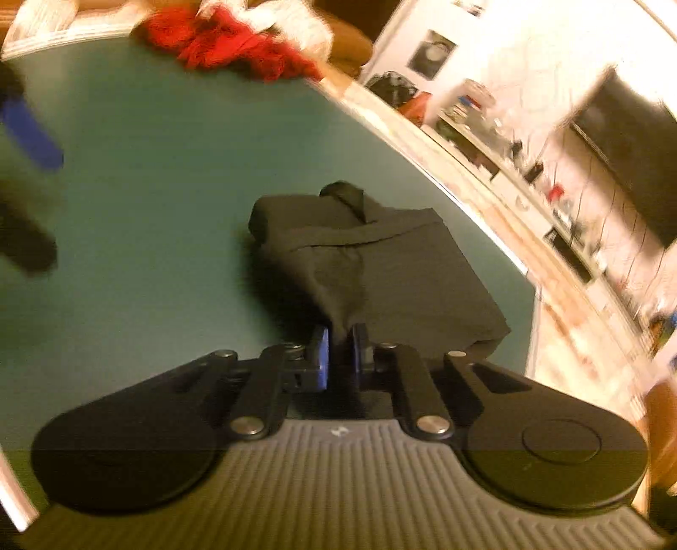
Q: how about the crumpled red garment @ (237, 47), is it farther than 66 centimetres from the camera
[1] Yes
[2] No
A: 2
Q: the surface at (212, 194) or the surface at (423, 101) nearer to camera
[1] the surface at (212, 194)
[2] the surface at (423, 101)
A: 1
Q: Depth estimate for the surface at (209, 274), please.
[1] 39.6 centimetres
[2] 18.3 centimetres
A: 2
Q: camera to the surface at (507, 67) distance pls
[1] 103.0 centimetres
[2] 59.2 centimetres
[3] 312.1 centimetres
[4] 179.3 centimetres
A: 4
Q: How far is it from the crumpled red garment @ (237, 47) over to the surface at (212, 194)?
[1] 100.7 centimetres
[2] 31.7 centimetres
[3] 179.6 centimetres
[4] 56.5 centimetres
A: 2
